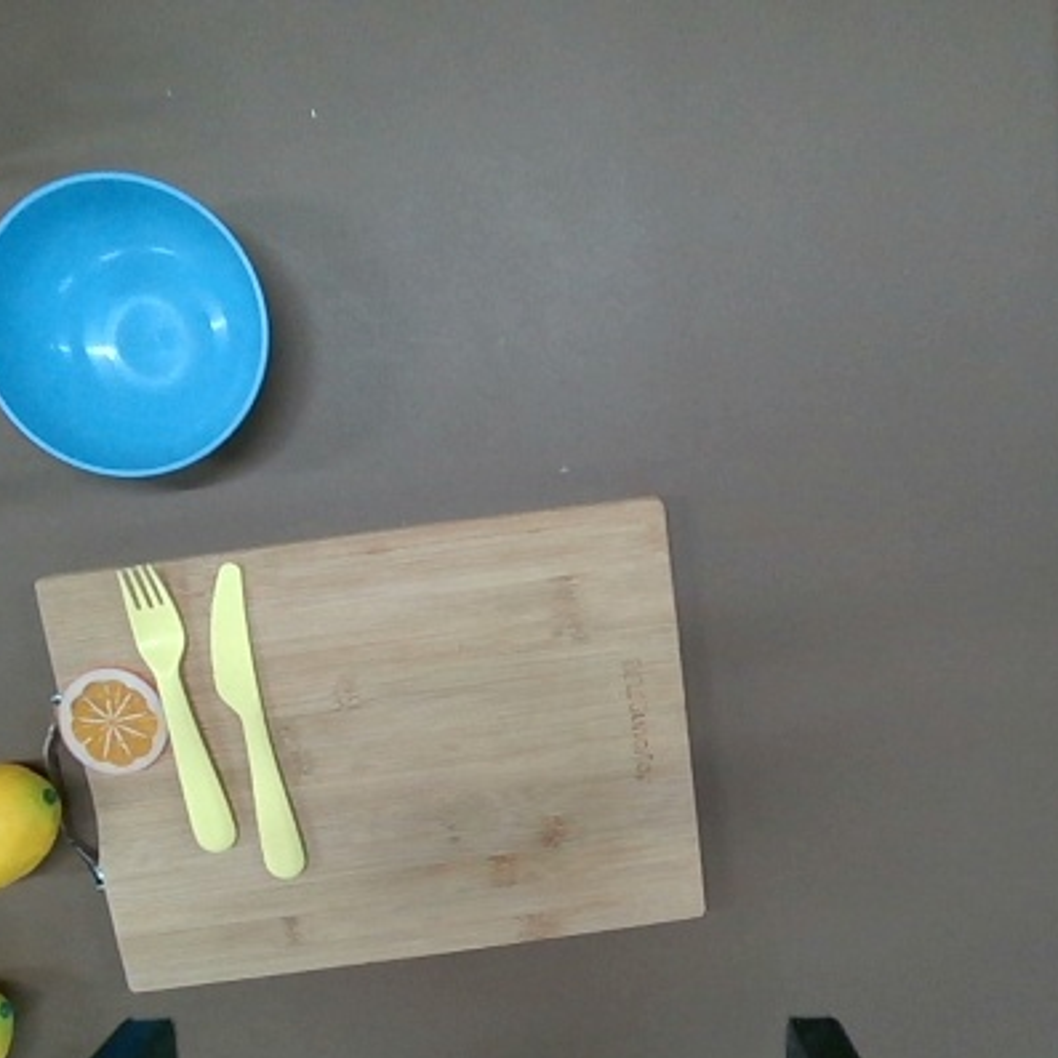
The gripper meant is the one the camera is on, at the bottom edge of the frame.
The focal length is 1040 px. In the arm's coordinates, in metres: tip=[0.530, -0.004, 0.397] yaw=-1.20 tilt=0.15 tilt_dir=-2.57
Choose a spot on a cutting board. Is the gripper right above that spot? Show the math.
Cutting board: pixel (465, 750)
Spot straight below the gripper: (506, 600)
Offset right in the picture ≈ -0.025 m
Offset up in the picture ≈ -0.081 m
Picture right, in the arm's axes = (cos(yaw), sin(yaw)) = (cos(-1.20), sin(-1.20)) = (0.362, -0.932)
Picture up, in the arm's axes = (-sin(yaw), cos(yaw)) = (0.932, 0.362)
Move = offset right * picture right + offset up * picture up = -0.025 * (0.362, -0.932) + (-0.081) * (0.932, 0.362) = (-0.085, -0.006) m
New position = tip + move = (0.530, -0.004) + (-0.085, -0.006) = (0.445, -0.010) m
Length of the move = sqrt((-0.085)^2 + (-0.006)^2) = 0.085 m
Lined up (within 0.02 m)? 0.085 >= 0.02, so no
